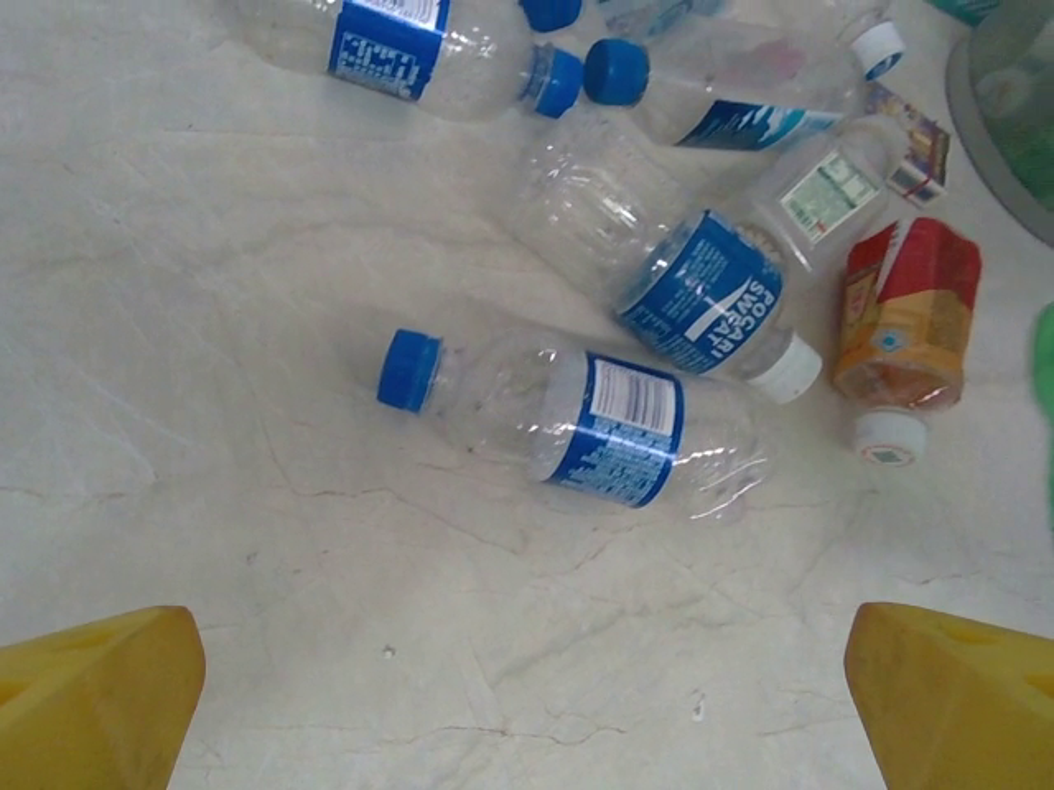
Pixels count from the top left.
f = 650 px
Leave the leftmost of the two items and take the other. Which one gets taken, the white cap at pixel (891,436) or the blue-capped bottle at pixel (463,58)?
the white cap
Which side of the blue-capped bottle at pixel (463,58), right or left in the camera view, faces away from the white cap at pixel (891,436)?
left
Would the blue-capped bottle at pixel (463,58) have a bigger row number than the white cap at pixel (891,436) in an image array where row 0 is the top?
no
